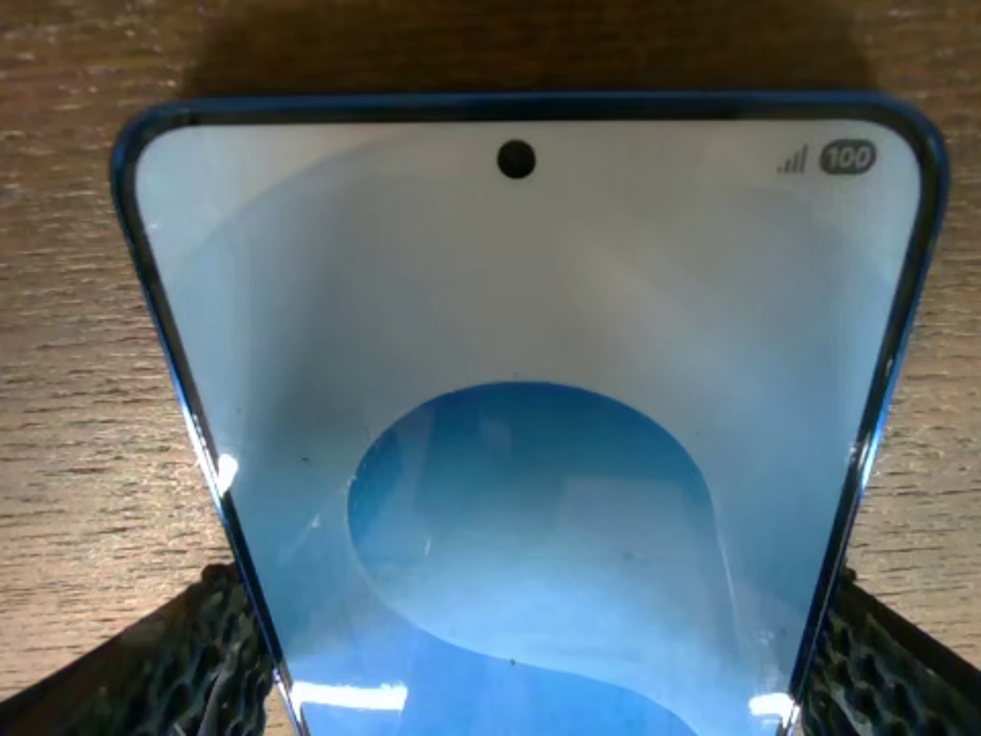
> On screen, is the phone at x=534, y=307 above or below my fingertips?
above
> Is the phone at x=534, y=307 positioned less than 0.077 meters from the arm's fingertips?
yes
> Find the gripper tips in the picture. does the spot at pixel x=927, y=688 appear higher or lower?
lower
